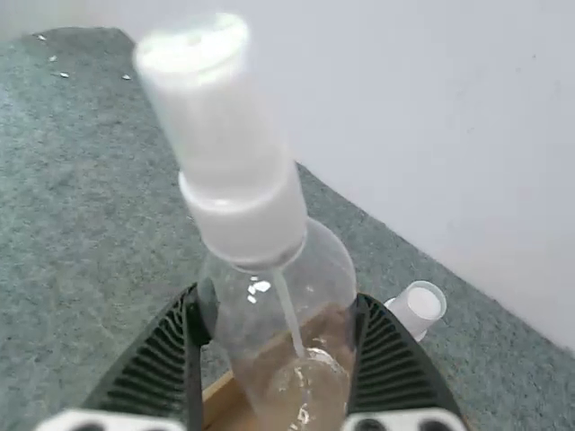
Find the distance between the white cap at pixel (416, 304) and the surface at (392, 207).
~24.4 centimeters

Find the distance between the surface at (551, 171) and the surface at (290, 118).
~24.5 centimeters

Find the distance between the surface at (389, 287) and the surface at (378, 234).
~6.4 centimeters

